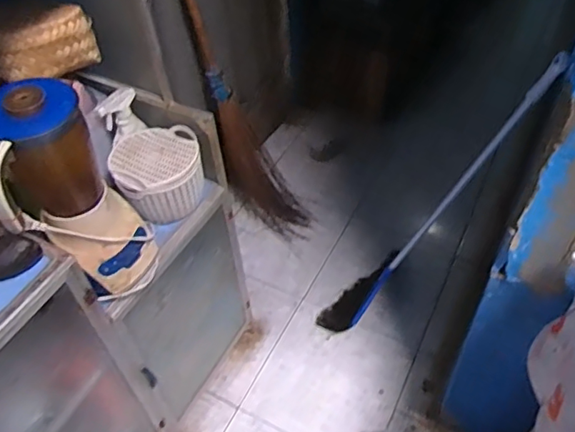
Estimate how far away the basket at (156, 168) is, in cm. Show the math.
Endpoints: (158, 127), (158, 224)
True size ≈ 20.5 cm
Apparent size = 224 − 127 = 97 px
Focal length ≈ 540 px
Depth = focal length × true size / apparent size = 540 × 20.5 / 97 = 114.1 cm
